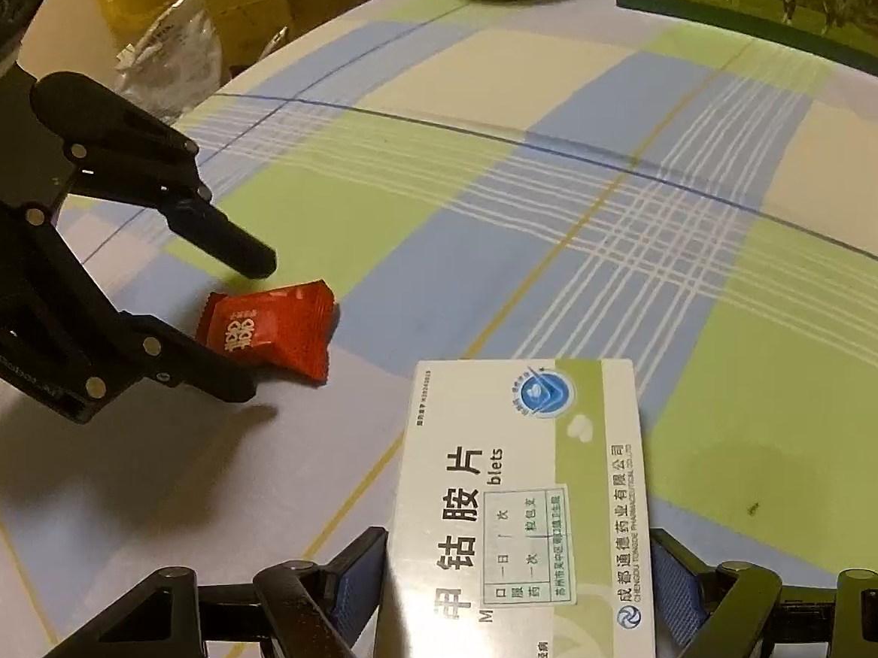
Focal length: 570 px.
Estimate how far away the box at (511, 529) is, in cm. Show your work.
True size ≈ 5.7 cm
Edges: (392, 525), (648, 534)
Apparent size = √((648 - 392)² + (534 - 525)²) = 256 px
Depth = focal length × true size / apparent size = 570 × 5.7 / 256 = 12.7 cm
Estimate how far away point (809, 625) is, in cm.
8.2
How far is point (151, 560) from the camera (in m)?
0.17
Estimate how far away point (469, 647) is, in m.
0.11
